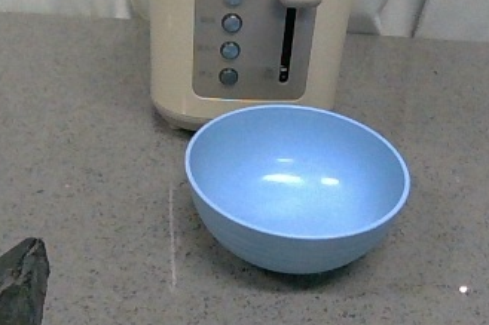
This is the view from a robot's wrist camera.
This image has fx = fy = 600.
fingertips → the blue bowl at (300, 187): 323 millimetres
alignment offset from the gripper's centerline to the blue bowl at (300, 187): right: 39 millimetres, down: 167 millimetres
